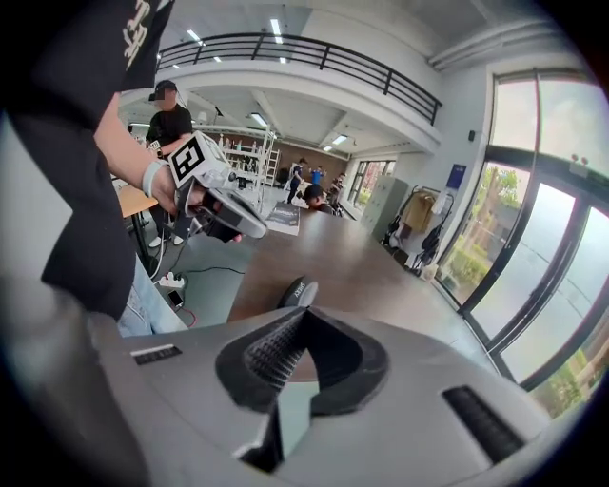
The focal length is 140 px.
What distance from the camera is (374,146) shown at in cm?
429.5

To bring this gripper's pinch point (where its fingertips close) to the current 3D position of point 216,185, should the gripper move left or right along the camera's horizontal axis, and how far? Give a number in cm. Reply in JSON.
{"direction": "left", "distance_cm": 13.3}

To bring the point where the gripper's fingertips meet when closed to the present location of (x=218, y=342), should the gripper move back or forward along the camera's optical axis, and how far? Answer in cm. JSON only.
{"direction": "back", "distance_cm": 5.8}

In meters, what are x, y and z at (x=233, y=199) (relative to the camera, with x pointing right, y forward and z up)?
(-0.129, 0.233, 0.068)

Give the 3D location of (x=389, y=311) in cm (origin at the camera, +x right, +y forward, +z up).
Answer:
(29.1, 43.1, -25.9)

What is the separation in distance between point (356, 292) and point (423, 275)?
2.723 m

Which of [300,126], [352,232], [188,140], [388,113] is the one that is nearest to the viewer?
[188,140]

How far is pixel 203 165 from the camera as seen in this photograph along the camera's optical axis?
0.165m

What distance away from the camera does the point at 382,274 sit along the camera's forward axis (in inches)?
24.85

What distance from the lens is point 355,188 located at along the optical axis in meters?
5.668

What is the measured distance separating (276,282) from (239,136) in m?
6.075

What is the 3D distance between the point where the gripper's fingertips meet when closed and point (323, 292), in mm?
369

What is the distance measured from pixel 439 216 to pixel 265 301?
313.1 centimetres

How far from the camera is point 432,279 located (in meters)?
2.145

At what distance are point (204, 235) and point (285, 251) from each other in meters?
1.837

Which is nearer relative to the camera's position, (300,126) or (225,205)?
(225,205)

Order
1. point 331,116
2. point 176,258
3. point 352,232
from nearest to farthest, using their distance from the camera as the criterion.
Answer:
point 352,232 < point 176,258 < point 331,116

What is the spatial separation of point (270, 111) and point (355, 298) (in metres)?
4.935

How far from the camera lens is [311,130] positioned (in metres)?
4.542

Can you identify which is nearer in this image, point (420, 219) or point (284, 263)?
point (284, 263)

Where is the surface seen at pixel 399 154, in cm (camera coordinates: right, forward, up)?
(272.2, 345.0, 245.1)

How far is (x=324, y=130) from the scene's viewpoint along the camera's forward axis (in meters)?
4.247

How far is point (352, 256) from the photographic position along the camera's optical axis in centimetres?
71.4

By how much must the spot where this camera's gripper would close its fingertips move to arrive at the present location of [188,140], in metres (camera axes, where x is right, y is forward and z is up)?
(-0.166, 0.045, 0.197)

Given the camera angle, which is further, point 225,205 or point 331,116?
point 331,116

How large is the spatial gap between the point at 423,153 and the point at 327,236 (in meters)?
3.671

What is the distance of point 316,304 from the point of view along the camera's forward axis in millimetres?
394
